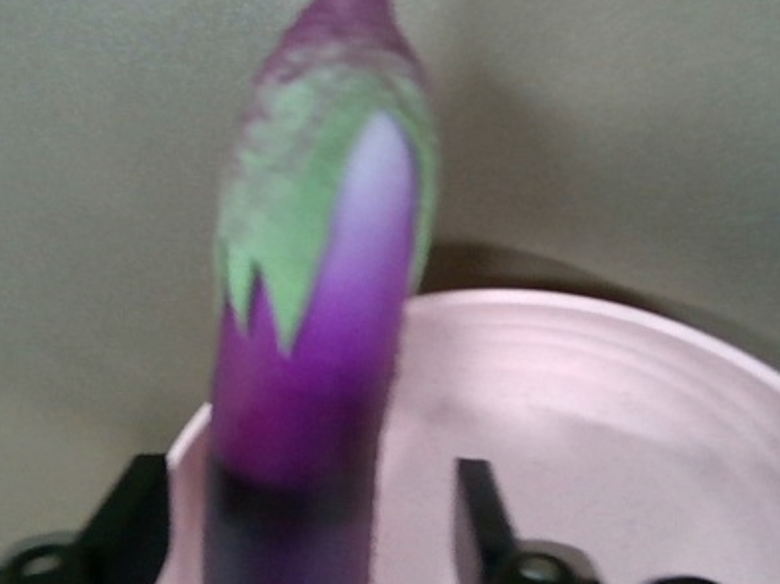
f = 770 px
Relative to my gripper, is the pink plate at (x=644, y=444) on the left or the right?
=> right
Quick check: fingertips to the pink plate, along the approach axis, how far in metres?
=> 0.019
